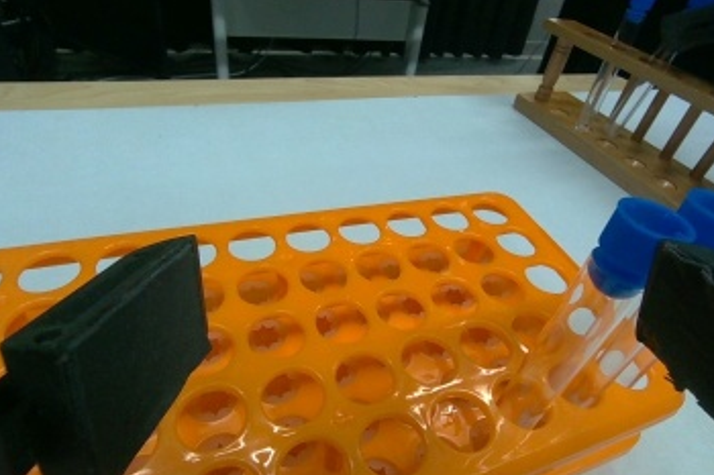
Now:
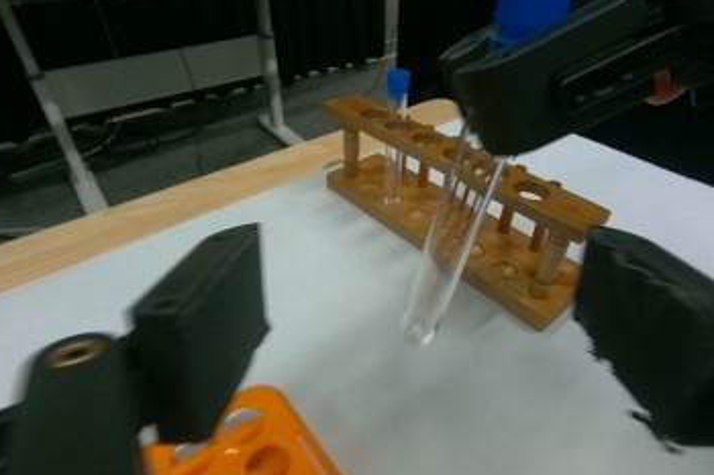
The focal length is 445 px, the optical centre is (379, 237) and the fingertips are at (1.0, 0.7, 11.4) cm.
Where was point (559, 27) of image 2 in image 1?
out of view
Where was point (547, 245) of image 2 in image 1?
out of view
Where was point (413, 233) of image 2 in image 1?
[602, 157]
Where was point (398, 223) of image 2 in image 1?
[588, 146]
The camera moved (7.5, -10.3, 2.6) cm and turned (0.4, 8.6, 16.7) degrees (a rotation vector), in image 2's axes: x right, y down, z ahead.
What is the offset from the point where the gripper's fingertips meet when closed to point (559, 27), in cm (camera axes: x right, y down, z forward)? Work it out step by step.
Same point in image 1: out of view, so can't triangulate
Estimated depth ≈ 9.4 cm
Right of the camera = (x − centre x) × depth / focal length = (559 − 379) × 9.4 / 445 = 3.8 cm
Down from the camera = (y − centre y) × depth / focal length = (27 − 237) × 9.4 / 445 = -4.4 cm
From the fingertips = (right, down, depth) − fingertips = (3.8, -4.4, 9.4) − (1.0, 0.7, 11.4) = (2.8, -5.1, -2.0) cm
Would the fingertips close on that exact spot? no
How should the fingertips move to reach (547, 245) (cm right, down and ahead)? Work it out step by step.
Same point in image 1: out of view, so can't triangulate
Estimated depth ≈ 28.0 cm
Right of the camera = (x − centre x) × depth / focal length = (547 − 379) × 28.0 / 445 = 10.6 cm
Down from the camera = (y − centre y) × depth / focal length = (245 − 237) × 28.0 / 445 = 0.5 cm
From the fingertips = (right, down, depth) − fingertips = (10.6, 0.5, 28.0) − (1.0, 0.7, 11.4) = (9.6, -0.2, 16.6) cm
Would the fingertips close on that exact spot? no
